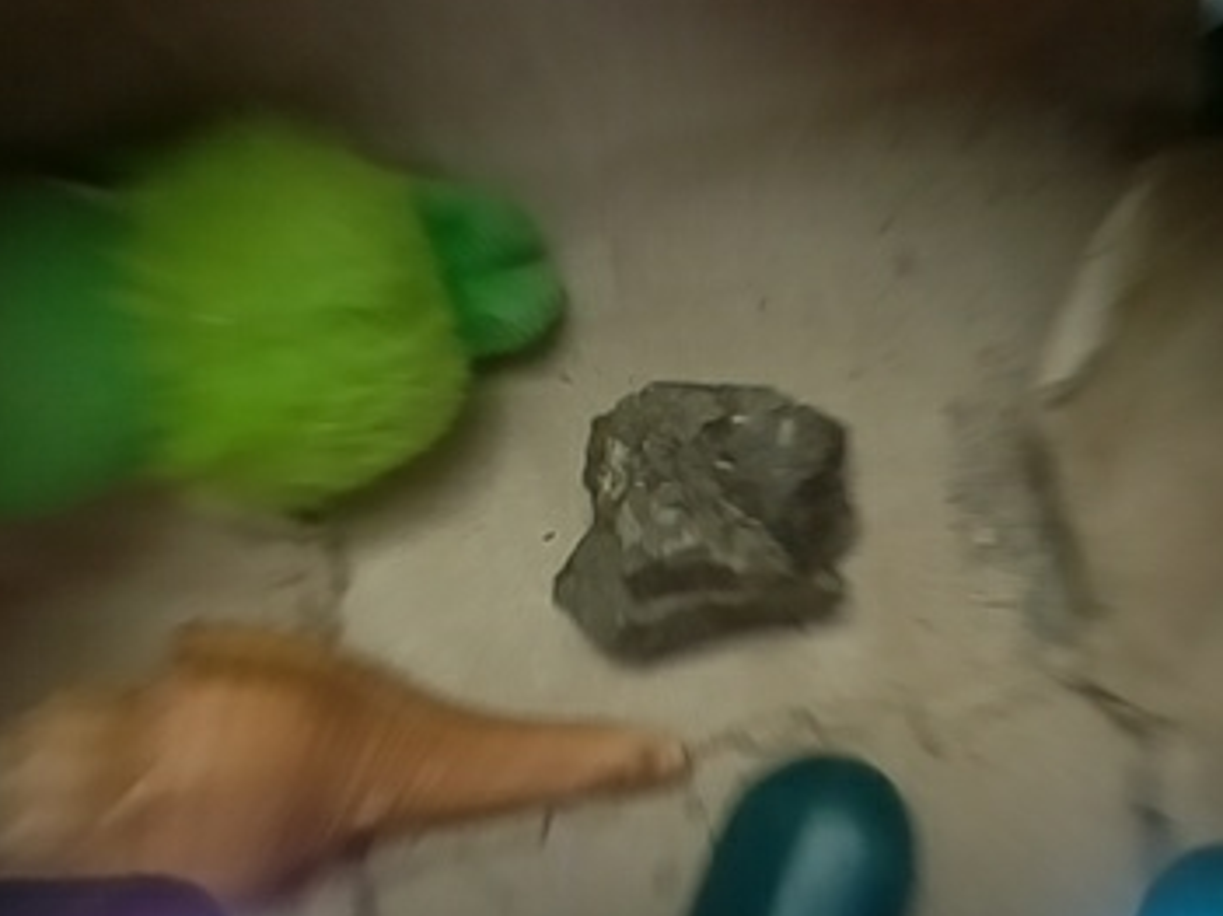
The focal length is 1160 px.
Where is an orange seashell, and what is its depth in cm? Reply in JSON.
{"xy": [270, 753], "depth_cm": 12.6}
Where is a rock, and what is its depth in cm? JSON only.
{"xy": [721, 533], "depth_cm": 12.9}
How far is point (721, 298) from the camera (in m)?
0.161
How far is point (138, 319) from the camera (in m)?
0.122
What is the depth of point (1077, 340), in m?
0.139
